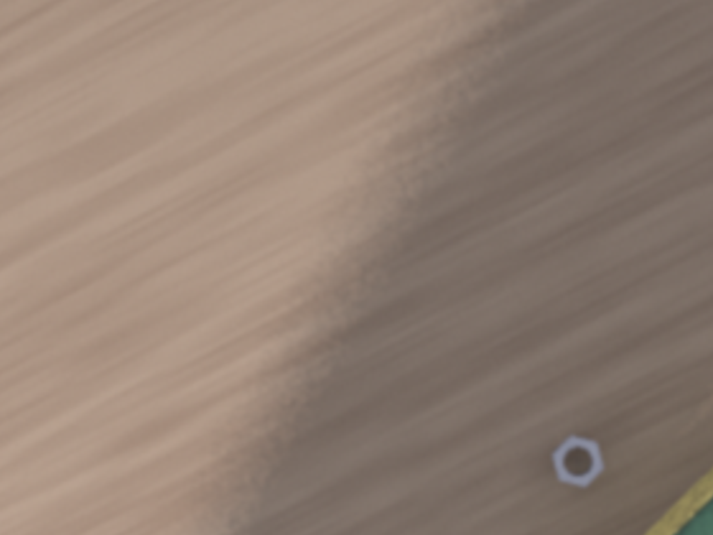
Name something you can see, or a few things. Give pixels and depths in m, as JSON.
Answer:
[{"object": "nut", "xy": [576, 477], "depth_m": 0.376}]

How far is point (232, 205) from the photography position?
0.386 metres

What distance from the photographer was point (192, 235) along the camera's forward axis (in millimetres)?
387

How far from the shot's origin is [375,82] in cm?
38.5

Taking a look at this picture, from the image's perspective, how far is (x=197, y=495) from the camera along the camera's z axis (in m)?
0.386
